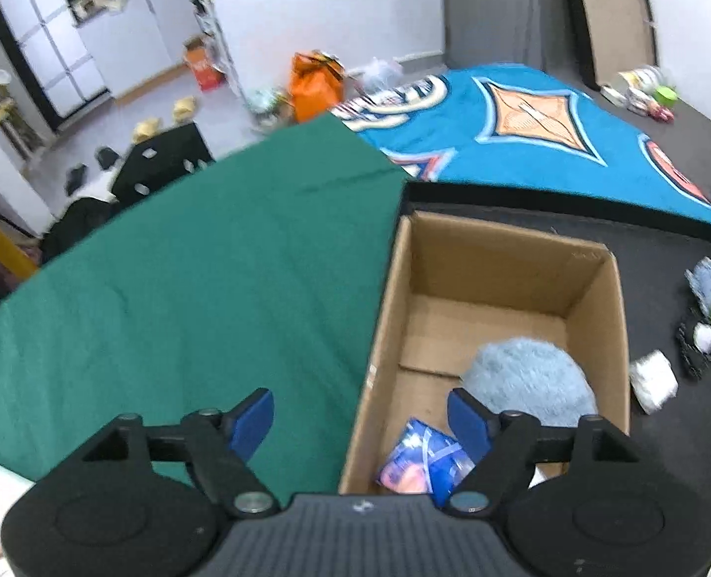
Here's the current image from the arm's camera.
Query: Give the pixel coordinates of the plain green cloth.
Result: (193, 284)
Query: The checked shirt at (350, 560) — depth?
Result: I can't spot any checked shirt.
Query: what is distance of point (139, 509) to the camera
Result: Seen from the camera, point (139, 509) lies at a depth of 4.9 cm.
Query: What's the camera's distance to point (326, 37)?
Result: The distance between the lens and point (326, 37) is 116.8 cm.
